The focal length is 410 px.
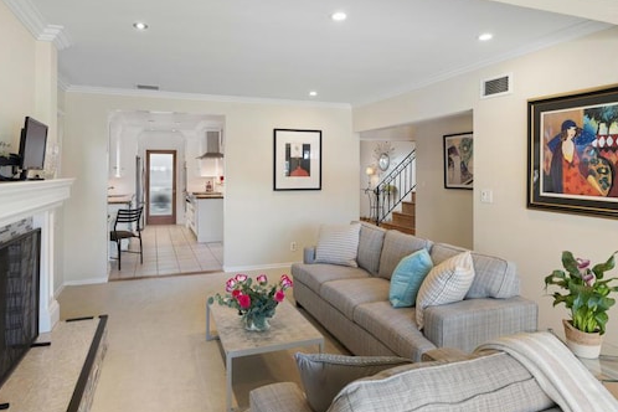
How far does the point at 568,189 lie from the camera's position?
3.31 m

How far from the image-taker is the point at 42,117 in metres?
3.13

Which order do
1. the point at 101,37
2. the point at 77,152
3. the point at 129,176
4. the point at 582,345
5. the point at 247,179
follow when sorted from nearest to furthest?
the point at 582,345 < the point at 101,37 < the point at 77,152 < the point at 247,179 < the point at 129,176

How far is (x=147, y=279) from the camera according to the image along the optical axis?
17.9ft

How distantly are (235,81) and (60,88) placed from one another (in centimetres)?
209

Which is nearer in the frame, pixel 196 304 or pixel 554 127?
pixel 554 127

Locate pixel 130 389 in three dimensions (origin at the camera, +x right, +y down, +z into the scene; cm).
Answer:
(-120, 124, 263)

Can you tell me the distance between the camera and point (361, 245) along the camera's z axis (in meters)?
4.23

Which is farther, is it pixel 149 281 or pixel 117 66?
pixel 149 281

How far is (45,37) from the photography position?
315 cm

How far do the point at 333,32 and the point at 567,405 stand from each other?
2948mm

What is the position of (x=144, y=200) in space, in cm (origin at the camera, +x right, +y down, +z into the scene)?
(-455, -15, 1102)

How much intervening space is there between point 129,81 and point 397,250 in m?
3.66

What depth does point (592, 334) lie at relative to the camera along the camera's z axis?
1955mm

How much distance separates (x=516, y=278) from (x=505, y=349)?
1.77 metres

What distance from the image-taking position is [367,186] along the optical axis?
1237cm

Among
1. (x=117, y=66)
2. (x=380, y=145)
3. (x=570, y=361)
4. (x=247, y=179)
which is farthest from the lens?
(x=380, y=145)

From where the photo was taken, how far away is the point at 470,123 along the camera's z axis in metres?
5.71

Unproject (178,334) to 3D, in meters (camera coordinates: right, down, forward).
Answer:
(-1.19, 1.17, 3.59)

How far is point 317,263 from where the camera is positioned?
4.30 m

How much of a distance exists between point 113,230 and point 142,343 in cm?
391

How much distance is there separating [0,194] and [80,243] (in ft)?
11.7

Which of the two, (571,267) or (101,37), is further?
(101,37)
